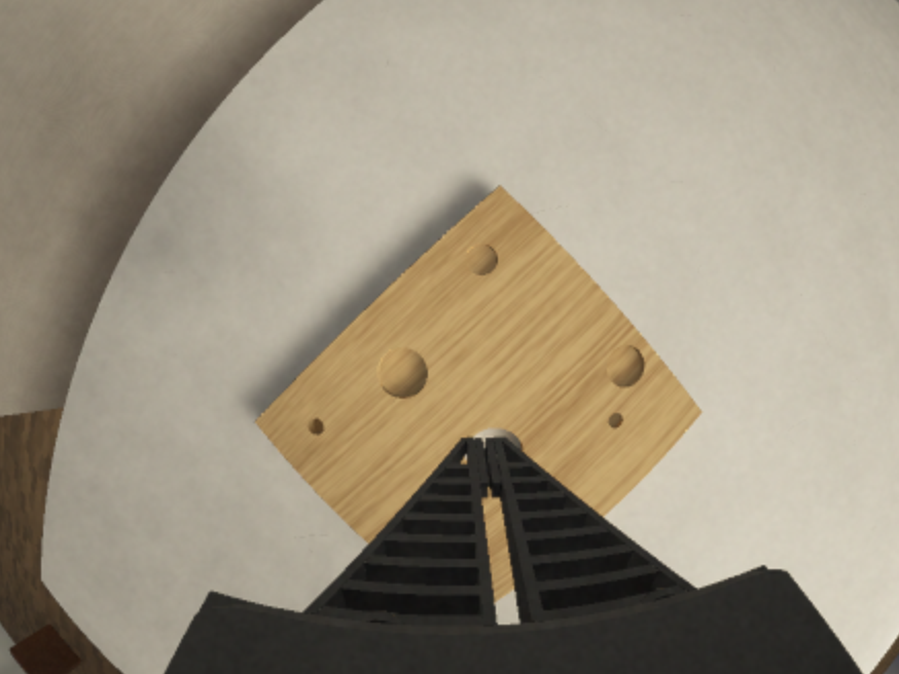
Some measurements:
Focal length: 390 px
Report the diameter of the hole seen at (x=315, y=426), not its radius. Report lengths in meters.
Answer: 0.008
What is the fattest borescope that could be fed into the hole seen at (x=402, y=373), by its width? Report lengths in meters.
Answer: 0.023
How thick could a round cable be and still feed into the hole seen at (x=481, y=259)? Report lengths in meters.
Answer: 0.014
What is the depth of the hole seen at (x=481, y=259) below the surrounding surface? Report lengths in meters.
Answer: 0.003
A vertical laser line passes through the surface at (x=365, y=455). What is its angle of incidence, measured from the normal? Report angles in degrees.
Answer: 0
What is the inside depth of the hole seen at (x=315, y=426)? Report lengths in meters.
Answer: 0.007
